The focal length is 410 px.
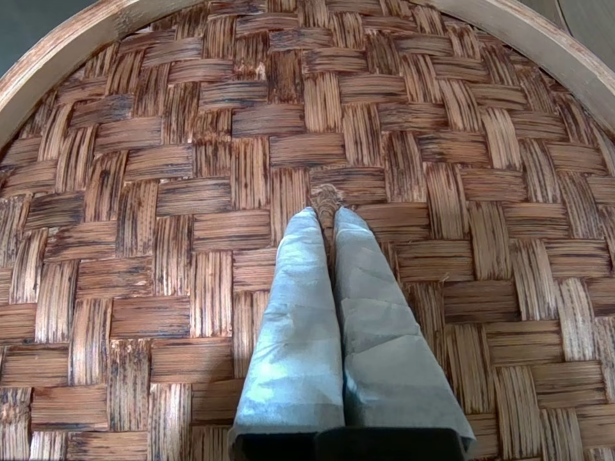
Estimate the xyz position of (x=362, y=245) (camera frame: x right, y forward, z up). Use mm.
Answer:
(15, 116, -4)

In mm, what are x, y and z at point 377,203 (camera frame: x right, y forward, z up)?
(23, 141, 9)

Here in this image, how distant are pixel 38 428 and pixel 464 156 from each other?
166 millimetres

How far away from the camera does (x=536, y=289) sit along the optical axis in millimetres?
138

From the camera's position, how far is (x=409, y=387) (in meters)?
0.081

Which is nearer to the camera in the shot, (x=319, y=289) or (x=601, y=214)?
(x=319, y=289)

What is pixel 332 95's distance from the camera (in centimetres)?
15.4

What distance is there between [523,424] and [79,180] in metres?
0.167

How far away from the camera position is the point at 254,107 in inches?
6.00

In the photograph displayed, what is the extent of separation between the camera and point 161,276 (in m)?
0.134

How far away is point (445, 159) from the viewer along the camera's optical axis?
0.486 feet

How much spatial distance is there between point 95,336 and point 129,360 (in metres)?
0.014

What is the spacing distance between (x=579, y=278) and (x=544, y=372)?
0.112 ft

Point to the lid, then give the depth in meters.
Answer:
(134, 256), 0.136 meters

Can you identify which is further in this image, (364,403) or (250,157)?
(250,157)

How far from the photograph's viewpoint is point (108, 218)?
0.140 m

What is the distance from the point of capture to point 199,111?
0.153 metres
